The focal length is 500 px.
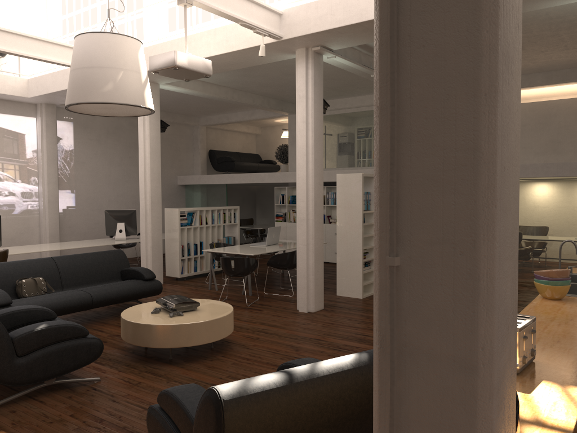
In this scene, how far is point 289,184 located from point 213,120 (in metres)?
4.41

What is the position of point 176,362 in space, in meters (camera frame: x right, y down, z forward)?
(-1.53, 1.98, 6.80)

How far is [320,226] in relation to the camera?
381 inches

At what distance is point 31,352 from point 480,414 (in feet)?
17.5

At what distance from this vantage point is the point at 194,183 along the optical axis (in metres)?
19.0

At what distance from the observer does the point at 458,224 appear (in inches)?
61.5

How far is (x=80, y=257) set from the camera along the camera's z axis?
9.73m

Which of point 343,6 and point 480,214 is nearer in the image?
point 480,214

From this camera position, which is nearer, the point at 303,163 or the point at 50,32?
the point at 303,163

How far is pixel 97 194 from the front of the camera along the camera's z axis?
55.1 ft

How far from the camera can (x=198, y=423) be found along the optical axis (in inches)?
124

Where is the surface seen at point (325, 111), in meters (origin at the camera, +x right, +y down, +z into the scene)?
(0.73, -2.08, 9.89)

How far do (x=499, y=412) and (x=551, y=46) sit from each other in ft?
35.9

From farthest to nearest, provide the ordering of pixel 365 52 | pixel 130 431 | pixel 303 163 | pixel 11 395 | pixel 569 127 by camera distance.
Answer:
1. pixel 569 127
2. pixel 365 52
3. pixel 303 163
4. pixel 11 395
5. pixel 130 431

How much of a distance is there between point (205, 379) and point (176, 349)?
4.38 feet

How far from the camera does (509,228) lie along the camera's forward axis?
168 centimetres

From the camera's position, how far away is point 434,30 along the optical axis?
1.58 metres

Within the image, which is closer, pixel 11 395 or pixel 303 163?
pixel 11 395

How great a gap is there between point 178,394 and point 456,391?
8.54 feet

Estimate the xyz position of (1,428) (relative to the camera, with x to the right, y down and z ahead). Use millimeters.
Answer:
(-2822, 2080, 4912)

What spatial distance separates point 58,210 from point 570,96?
16.4m

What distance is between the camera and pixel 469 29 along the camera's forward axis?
1518mm

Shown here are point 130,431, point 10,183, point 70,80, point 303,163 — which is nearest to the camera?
point 130,431
